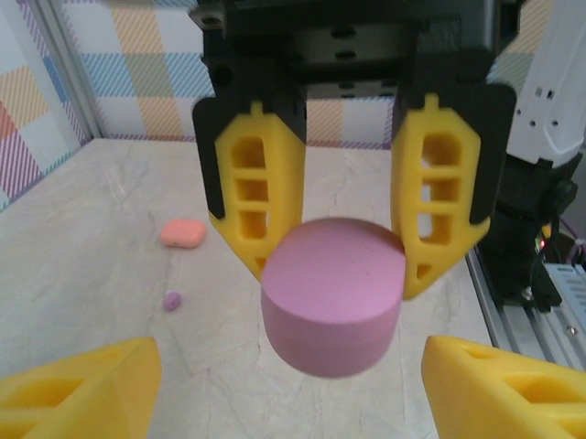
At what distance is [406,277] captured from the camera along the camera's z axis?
113 mm

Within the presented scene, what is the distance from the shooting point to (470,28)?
85 mm

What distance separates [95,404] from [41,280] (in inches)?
18.98

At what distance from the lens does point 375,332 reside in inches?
3.47

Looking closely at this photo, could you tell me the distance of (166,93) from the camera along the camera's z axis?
751 millimetres

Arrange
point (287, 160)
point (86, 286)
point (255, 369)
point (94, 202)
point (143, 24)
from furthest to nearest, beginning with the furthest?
point (143, 24), point (94, 202), point (86, 286), point (255, 369), point (287, 160)

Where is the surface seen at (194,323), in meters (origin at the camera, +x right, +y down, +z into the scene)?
(-0.103, 0.113, 0.395)

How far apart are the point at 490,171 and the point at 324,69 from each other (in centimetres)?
6.6

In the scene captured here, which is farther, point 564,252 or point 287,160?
point 564,252

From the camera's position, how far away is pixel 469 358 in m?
0.075

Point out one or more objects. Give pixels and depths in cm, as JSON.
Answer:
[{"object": "table", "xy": [92, 274], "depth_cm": 45.9}, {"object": "closed purple case", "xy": [334, 315], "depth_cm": 8.6}, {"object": "orange case", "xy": [183, 232], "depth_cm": 48.8}]

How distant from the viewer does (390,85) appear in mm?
134

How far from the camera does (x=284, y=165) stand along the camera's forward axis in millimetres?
111

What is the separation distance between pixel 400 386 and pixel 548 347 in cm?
16.1

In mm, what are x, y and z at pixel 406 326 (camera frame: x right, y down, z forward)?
(127, 113, 381)

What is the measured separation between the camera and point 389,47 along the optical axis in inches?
4.06

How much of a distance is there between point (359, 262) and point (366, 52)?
0.063 meters

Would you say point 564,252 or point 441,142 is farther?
point 564,252
